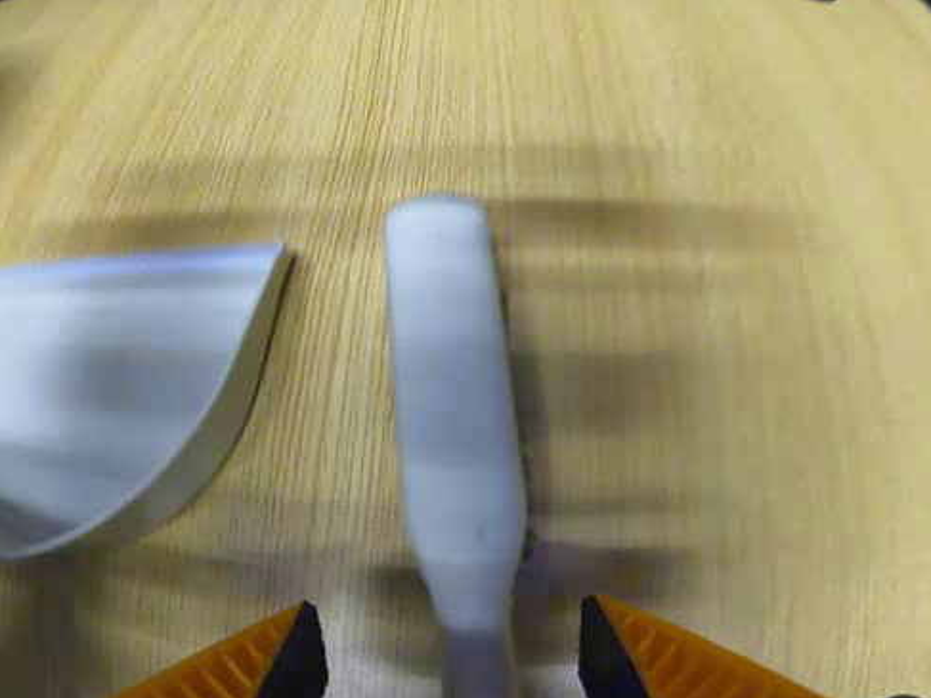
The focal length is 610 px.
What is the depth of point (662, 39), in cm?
28.3
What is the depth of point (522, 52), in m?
0.286
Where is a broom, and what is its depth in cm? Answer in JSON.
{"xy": [455, 412], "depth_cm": 18.0}
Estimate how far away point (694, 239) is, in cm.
23.1
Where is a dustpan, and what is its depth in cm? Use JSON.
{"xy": [85, 392], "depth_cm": 23.1}
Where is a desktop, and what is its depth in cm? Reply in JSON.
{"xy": [828, 316], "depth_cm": 21.2}
